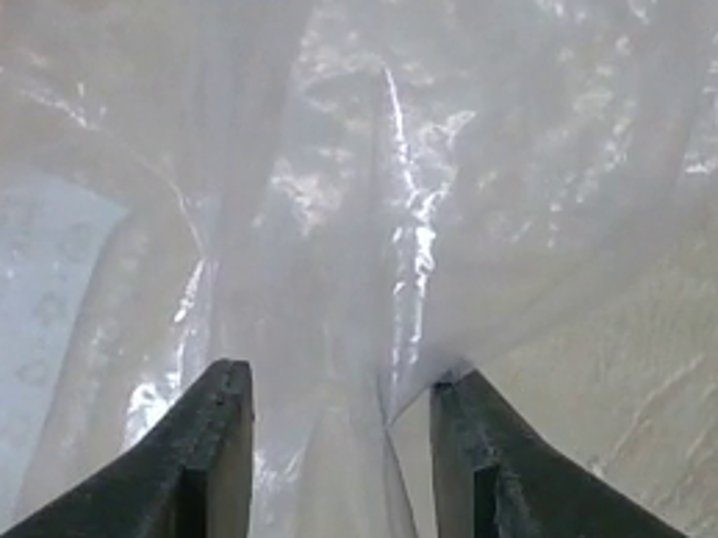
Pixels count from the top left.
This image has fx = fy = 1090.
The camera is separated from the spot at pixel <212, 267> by 24.2 centimetres.
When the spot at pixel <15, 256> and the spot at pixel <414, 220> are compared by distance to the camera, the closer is the spot at pixel <414, 220>.
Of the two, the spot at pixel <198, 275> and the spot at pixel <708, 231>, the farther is the spot at pixel <198, 275>.
